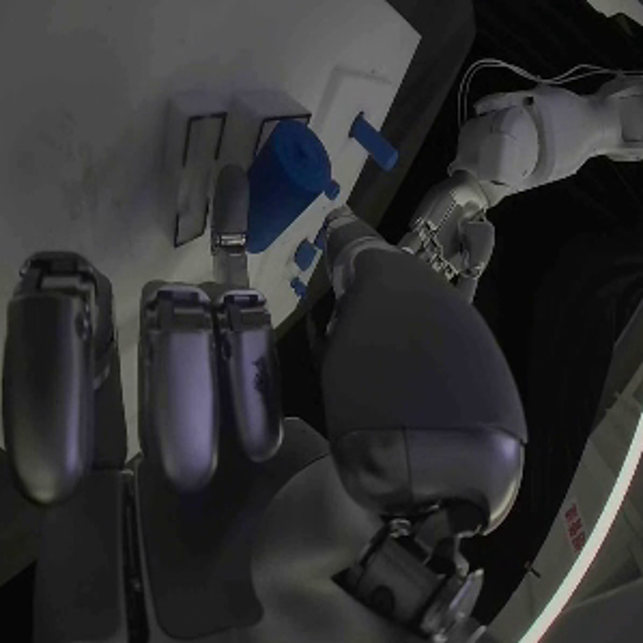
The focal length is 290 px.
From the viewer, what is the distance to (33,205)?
58 mm

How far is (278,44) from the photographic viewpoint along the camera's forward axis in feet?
0.34

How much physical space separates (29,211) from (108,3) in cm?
5.8

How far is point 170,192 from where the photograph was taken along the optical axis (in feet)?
0.34

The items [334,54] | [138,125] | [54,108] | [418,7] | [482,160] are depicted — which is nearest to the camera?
[54,108]

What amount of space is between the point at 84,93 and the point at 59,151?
0.02 metres

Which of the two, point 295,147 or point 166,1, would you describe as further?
point 295,147

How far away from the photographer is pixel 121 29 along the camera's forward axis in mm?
50

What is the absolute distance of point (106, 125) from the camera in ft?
0.22

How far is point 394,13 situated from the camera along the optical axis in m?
0.17

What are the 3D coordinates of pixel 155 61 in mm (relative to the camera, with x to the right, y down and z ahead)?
(-52, -66, 66)

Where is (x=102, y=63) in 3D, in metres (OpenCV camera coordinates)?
(-0.062, -0.057, 0.052)

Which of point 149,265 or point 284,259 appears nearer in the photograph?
point 149,265

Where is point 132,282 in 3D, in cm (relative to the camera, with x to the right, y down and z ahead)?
(-9.4, -1.3, 12.4)

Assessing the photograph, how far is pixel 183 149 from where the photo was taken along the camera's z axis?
0.295 ft

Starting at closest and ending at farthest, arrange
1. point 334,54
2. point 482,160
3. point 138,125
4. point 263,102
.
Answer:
point 138,125
point 263,102
point 334,54
point 482,160

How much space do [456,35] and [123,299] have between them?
0.53m

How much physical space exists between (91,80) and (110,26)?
0.56 inches

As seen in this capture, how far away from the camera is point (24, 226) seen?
0.194ft

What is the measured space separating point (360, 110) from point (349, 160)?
0.183 feet

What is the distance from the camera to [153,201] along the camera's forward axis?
10.5cm

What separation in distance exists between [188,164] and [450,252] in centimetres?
35.5

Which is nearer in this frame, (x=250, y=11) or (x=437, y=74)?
(x=250, y=11)
